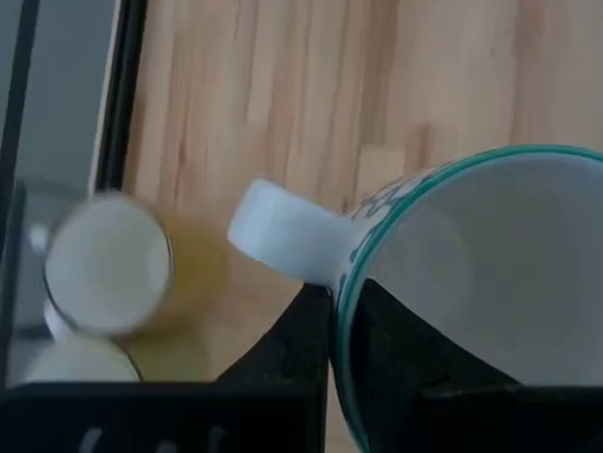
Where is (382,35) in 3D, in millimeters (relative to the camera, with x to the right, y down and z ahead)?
(80, -189, 424)

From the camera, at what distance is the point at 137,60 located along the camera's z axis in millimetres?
475

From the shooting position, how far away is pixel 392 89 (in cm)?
41.7

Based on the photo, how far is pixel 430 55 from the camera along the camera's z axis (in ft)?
1.35

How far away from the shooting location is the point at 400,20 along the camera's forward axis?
422mm

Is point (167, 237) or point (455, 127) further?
point (455, 127)

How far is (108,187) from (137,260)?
0.703 feet

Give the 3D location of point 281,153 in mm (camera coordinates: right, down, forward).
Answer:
(-20, -72, 433)

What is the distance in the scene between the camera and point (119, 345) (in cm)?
27.1

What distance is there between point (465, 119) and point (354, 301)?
1.180 ft

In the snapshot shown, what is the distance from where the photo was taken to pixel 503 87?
0.40 meters

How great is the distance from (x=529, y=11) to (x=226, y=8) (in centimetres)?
30.2

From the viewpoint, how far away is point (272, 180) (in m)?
0.43

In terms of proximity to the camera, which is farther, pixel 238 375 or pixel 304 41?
pixel 304 41

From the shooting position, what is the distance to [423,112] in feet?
1.34

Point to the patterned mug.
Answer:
(517, 291)

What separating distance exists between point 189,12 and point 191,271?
0.32m

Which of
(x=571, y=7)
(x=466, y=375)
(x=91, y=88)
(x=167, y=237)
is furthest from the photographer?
(x=91, y=88)
